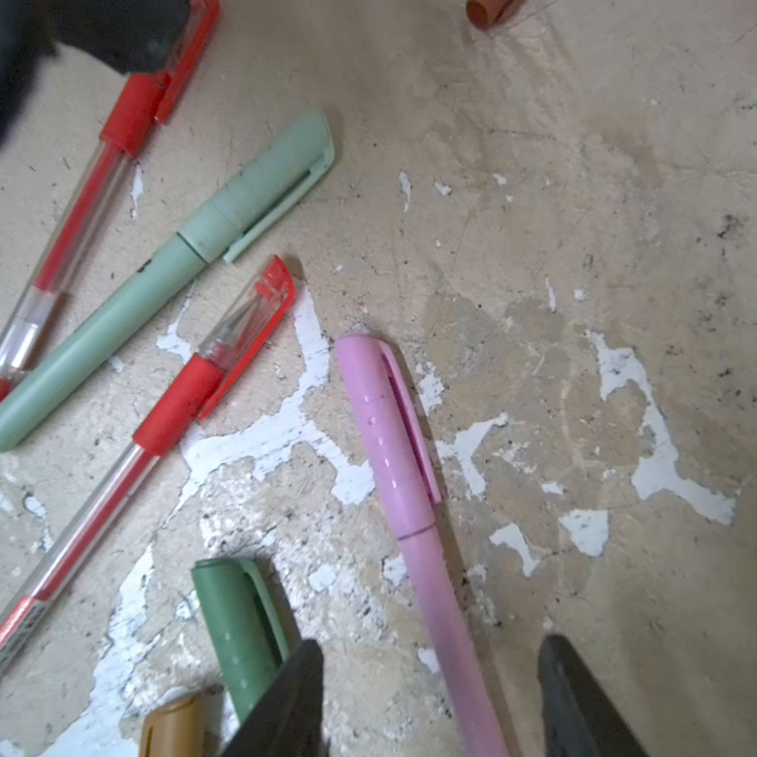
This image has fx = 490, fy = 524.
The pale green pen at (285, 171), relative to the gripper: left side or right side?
left
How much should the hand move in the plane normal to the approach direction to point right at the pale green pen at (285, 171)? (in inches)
left 1.8 and up 3.0
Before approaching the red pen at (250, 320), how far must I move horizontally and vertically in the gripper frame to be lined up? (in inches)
left 2.2 and up 1.5
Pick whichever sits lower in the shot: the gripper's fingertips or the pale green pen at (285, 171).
the gripper's fingertips
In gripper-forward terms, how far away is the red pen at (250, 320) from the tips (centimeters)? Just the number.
8.1
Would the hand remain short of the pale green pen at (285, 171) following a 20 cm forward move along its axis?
no
